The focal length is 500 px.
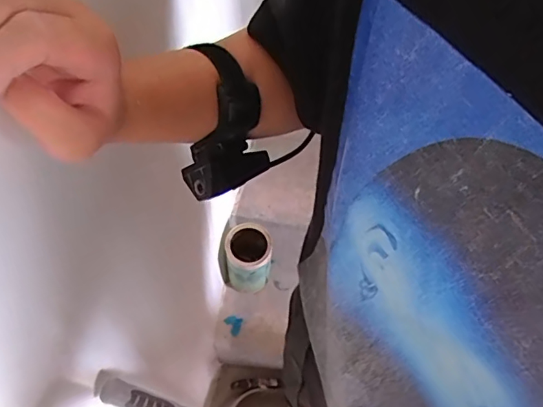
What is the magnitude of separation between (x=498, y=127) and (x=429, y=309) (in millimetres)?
93

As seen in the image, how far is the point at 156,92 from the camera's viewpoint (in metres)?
0.31

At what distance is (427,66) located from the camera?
0.22 meters

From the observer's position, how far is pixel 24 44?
19.3cm

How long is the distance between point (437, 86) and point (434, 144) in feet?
0.08

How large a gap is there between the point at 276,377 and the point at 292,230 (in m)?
0.41

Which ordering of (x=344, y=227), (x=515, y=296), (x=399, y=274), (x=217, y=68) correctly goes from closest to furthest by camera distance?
(x=515, y=296), (x=399, y=274), (x=344, y=227), (x=217, y=68)

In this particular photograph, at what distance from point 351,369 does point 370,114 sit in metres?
0.16

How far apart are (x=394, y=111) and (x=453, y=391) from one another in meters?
0.15

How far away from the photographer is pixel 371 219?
26.0 centimetres

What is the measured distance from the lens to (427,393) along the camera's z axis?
28.3 centimetres

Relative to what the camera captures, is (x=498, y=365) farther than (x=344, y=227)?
No

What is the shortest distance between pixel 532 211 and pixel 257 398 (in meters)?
1.13

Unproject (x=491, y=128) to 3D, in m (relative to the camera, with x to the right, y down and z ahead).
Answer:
(0.090, -0.031, 0.204)

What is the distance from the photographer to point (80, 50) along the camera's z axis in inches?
8.46

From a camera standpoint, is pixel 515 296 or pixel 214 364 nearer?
pixel 515 296

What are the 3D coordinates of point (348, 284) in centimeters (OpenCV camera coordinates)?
(4.6, 4.9, 29.8)

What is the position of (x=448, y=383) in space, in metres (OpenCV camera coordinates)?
(0.092, 0.093, 0.258)

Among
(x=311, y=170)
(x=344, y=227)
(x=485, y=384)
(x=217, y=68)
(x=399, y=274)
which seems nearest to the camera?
(x=485, y=384)

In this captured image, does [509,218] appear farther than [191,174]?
No

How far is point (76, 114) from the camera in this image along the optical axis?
9.14 inches

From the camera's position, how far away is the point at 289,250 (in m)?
1.29

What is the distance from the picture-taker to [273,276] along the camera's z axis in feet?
4.22
